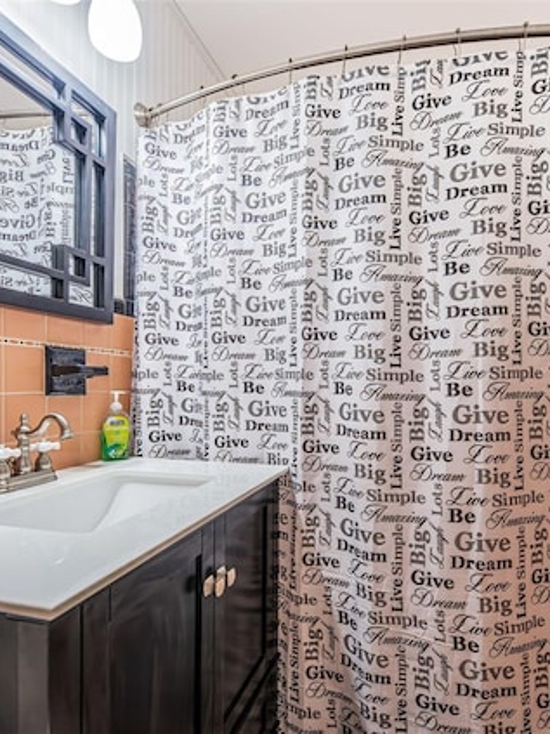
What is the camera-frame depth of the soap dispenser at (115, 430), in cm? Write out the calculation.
Opposite edges: (115, 390), (115, 461)
Actual size across the view ≈ 21.6 cm
Size in pixels = 461 − 390 = 71 px
Focal length ≈ 470 px
Depth = focal length × actual size / size in pixels = 470 × 21.6 / 71 = 143.0 cm
